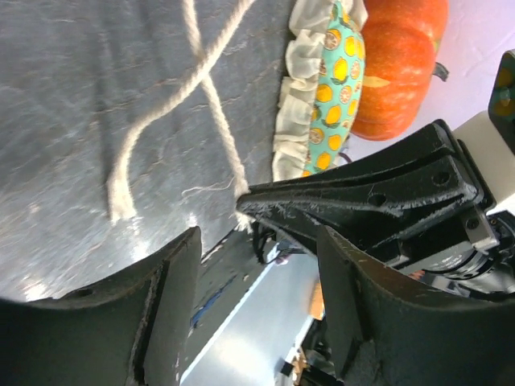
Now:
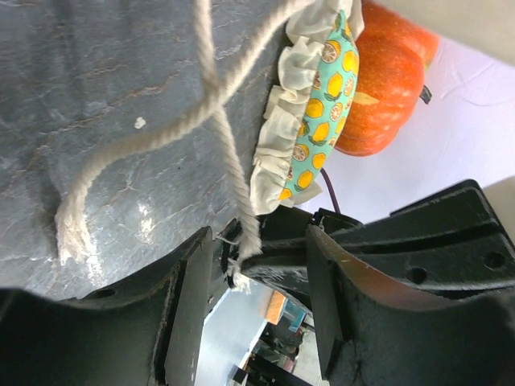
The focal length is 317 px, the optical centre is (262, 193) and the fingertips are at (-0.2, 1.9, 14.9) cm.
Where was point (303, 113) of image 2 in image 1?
[314, 99]
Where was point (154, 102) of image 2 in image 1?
[174, 90]
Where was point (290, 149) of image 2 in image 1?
[306, 134]
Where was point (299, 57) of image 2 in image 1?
[304, 48]
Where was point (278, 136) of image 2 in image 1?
[294, 122]
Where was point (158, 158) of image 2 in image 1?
[183, 139]
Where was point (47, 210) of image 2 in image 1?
[100, 172]
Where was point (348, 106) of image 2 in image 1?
[357, 89]
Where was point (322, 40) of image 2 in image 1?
[322, 30]
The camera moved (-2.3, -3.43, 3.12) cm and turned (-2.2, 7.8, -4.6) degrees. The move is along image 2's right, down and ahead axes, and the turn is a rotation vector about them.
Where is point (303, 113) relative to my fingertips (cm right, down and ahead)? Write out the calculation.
In image 1: (314, 99)
Lens distortion: small
Without the rotation = (314, 99) rotated by (2.2, -7.8, 4.6) degrees = (279, 90)
Shift in x = 279 - 303 = -24 px
Pixels from centre = 279 - 262 = 17 px
Depth = (focal length * move right - pixels from centre * move ahead) / shift = (317 * (-2.3) - 17 * 3.12) / (-24) = (-729.1 - 53.04) / (-24) = -782.14 / (-24) = 32.6 cm
Right of the camera = (x - centre x) * depth / focal length = (303 - 262) * 32.6 / 317 = 4.2 cm
Down from the camera = (y - centre y) * depth / focal length = (113 - 193) * 32.6 / 317 = -8.2 cm
Offset = (right, down, depth) - fingertips = (4.2, -8.2, 32.6) - (-0.2, 1.9, 14.9) = (4.4, -10.1, 17.7) cm
Between the fingers? no
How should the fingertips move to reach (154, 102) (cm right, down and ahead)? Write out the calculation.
In image 1: (174, 90)
Lens distortion: small
Without the rotation = (174, 90) rotated by (2.2, -7.8, 4.6) degrees = (134, 62)
Shift in y = 62 - 102 = -40 px
Pixels from centre = 62 - 193 = -131 px
Depth = (focal length * move down - pixels from centre * move ahead) / shift = (317 * (-3.43) - (-131) * 3.12) / (-40) = (-1087.31 - (-408.72)) / (-40) = -678.59 / (-40) = 17.0 cm
Right of the camera = (x - centre x) * depth / focal length = (154 - 262) * 17.0 / 317 = -5.8 cm
Down from the camera = (y - centre y) * depth / focal length = (102 - 193) * 17.0 / 317 = -4.9 cm
Offset = (right, down, depth) - fingertips = (-5.8, -4.9, 17.0) - (-0.2, 1.9, 14.9) = (-5.6, -6.8, 2.1) cm
Between the fingers? no
